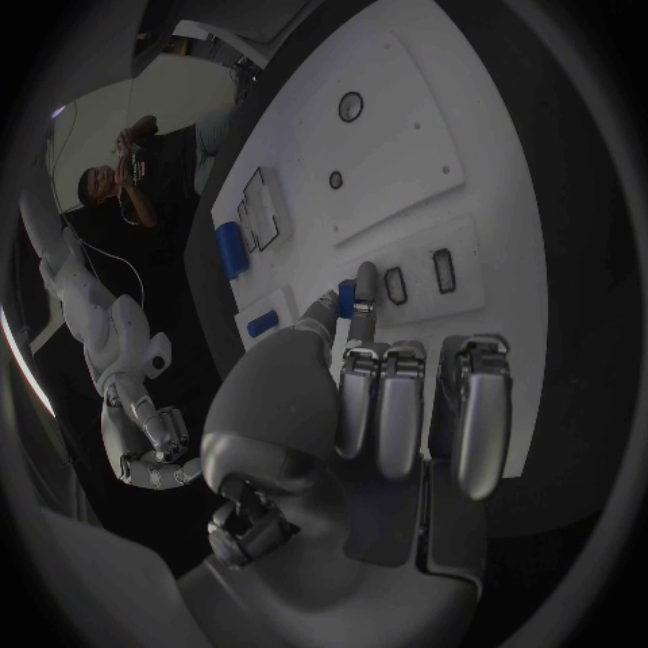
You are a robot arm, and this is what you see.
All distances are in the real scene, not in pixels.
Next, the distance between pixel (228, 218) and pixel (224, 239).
My estimate is 5.3 cm.

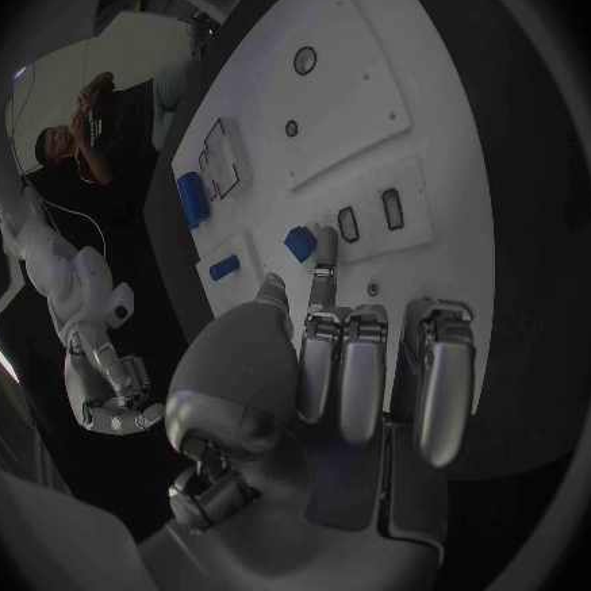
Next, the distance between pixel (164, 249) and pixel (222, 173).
My estimate is 35.1 cm.

